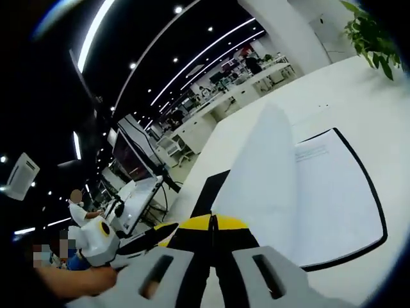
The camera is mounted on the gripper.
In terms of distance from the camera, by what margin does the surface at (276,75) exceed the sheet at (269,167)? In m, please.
Roughly 3.33m farther from the camera.
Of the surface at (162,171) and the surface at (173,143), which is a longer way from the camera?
The surface at (173,143), it's more distant.
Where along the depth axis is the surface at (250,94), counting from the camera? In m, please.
It's about 2.03m away.
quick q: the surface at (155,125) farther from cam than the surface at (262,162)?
Yes.
